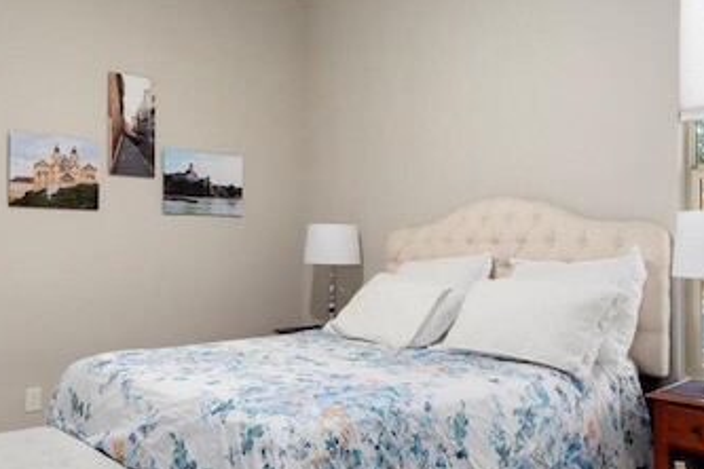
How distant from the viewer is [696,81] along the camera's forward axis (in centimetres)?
304

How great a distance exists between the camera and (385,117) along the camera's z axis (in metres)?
4.34

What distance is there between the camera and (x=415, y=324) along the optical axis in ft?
10.2

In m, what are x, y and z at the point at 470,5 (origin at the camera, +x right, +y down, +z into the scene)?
(0.64, -1.28, 3.87)

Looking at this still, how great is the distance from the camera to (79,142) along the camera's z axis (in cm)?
365

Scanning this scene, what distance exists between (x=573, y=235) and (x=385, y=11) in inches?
77.2

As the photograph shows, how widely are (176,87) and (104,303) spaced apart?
142 cm

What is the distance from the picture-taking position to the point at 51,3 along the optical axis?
11.7 ft

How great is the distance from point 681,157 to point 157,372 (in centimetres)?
240

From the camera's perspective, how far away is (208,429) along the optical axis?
182 centimetres

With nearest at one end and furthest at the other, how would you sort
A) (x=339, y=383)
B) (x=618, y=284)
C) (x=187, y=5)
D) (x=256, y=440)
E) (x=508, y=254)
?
(x=256, y=440) < (x=339, y=383) < (x=618, y=284) < (x=508, y=254) < (x=187, y=5)

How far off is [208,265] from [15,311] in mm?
1252

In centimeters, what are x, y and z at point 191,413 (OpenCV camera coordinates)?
(-48, 53, 191)

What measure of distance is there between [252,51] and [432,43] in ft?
4.14

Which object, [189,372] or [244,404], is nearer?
[244,404]

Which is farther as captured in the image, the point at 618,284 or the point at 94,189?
the point at 94,189

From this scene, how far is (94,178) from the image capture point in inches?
146

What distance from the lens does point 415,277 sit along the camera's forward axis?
11.7 feet

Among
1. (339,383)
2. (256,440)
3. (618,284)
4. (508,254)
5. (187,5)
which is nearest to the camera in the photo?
(256,440)

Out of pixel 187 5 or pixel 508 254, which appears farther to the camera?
pixel 187 5

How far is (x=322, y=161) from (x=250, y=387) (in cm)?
285

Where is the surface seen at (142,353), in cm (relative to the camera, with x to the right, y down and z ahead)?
(-87, 50, 264)

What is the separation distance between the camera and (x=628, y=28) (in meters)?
3.25
